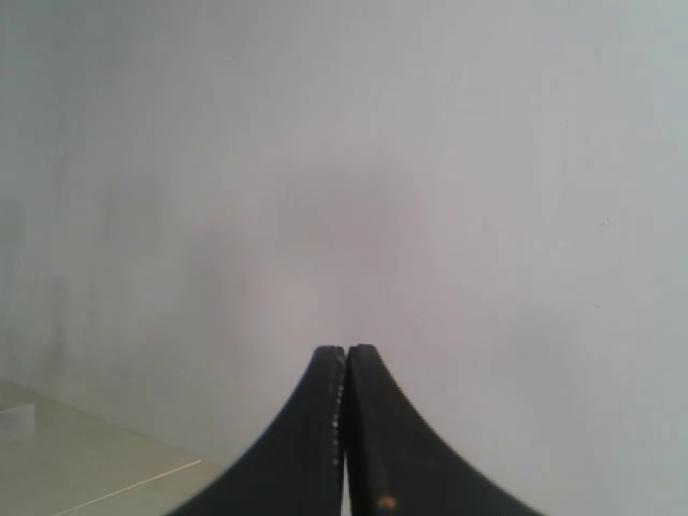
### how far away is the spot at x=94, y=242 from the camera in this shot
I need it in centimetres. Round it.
133

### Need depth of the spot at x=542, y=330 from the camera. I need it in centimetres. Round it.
72

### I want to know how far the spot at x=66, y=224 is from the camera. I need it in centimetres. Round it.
139

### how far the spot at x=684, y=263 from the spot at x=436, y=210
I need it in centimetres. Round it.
32

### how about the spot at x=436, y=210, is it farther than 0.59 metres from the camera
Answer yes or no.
yes

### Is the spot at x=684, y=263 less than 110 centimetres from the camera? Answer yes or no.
yes

